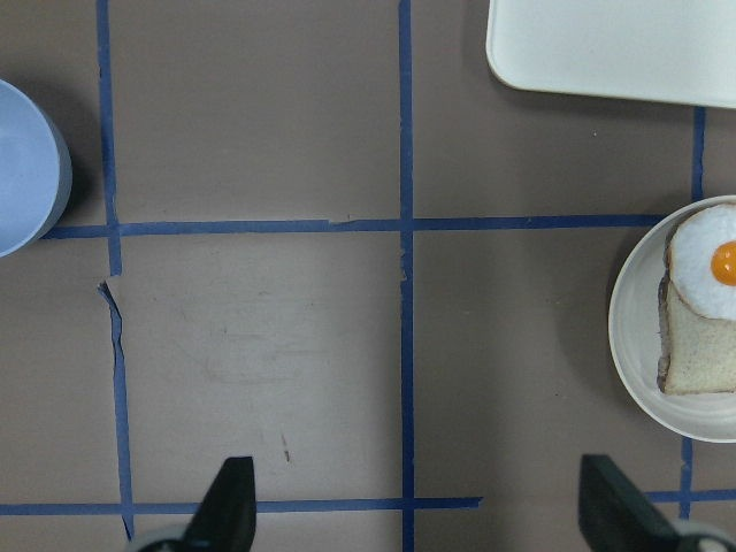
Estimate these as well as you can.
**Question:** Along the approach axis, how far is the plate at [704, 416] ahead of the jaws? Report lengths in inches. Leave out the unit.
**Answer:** 10.9

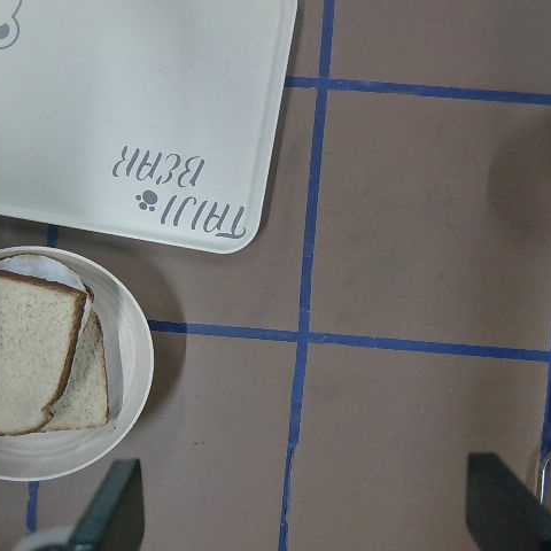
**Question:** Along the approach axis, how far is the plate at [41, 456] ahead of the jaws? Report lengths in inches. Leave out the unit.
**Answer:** 12.7

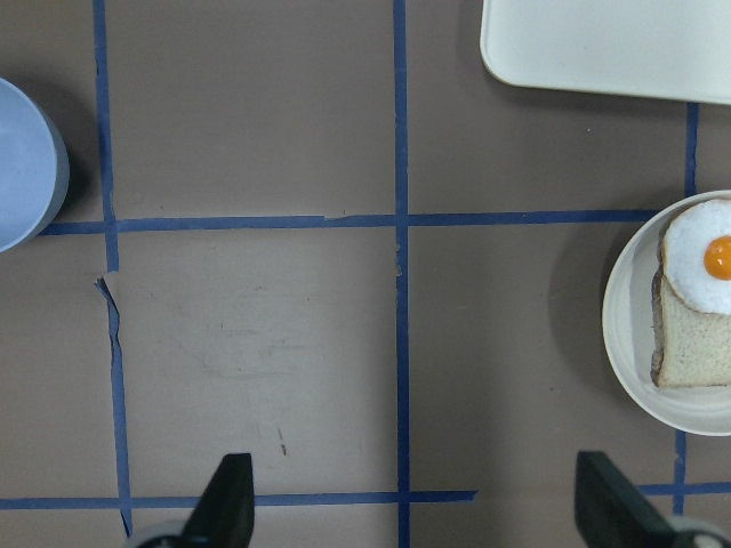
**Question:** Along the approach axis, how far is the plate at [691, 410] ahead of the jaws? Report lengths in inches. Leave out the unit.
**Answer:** 10.9

